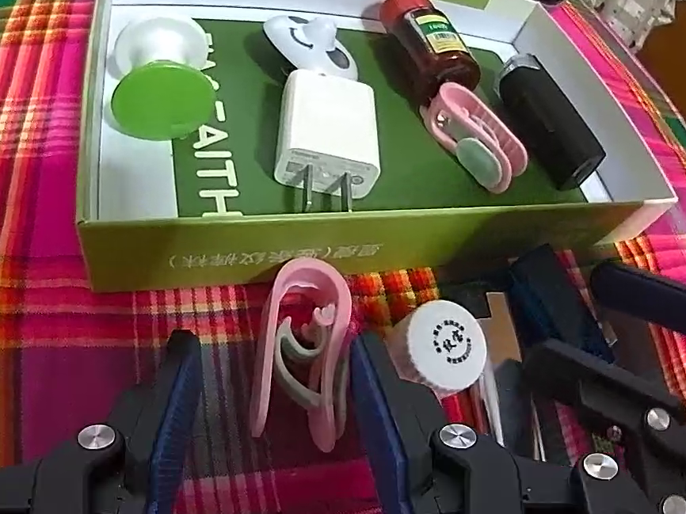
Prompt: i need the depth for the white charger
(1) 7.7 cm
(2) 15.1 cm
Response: (2)

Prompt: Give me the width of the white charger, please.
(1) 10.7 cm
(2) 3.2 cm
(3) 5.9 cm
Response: (2)

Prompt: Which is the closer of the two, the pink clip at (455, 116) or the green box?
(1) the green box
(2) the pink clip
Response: (1)

